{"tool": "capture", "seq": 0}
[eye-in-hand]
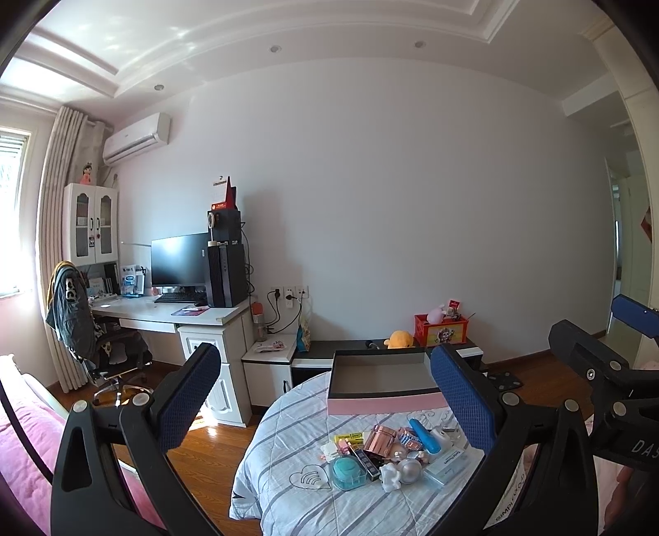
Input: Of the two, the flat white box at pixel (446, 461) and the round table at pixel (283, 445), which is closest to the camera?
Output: the flat white box
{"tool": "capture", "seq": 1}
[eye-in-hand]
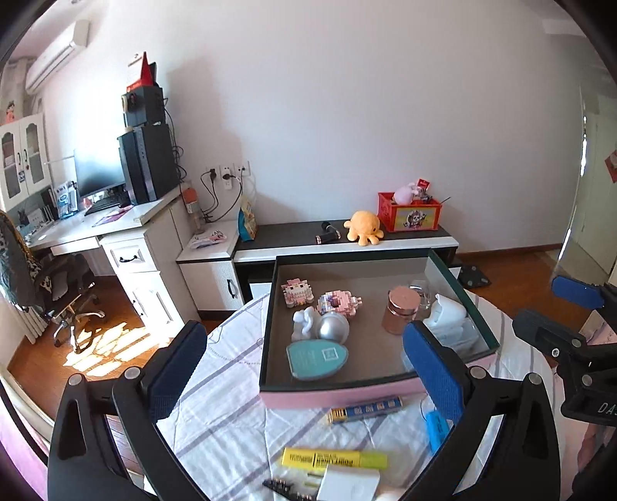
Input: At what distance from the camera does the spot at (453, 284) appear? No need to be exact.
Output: 315 mm
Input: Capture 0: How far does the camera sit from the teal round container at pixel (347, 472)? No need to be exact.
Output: 308 mm
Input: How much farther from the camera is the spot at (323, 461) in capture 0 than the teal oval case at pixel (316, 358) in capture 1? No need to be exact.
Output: 112 mm
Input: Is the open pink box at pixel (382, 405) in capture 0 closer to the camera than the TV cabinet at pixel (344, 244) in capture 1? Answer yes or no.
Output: yes
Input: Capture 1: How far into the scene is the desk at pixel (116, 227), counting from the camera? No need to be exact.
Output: 789 mm
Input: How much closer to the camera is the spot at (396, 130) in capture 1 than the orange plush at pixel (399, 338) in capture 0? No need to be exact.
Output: 271 mm
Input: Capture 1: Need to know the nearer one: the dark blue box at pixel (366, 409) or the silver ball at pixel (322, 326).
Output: the dark blue box
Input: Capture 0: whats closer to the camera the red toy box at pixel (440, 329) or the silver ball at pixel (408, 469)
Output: the silver ball
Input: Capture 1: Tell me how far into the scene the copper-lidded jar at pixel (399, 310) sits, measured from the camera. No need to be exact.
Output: 281 mm
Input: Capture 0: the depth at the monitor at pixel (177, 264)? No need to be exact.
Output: 1614 mm
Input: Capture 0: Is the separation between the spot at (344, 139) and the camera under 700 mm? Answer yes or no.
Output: no
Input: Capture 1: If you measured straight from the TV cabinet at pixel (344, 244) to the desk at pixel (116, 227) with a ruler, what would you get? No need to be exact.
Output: 1073 mm
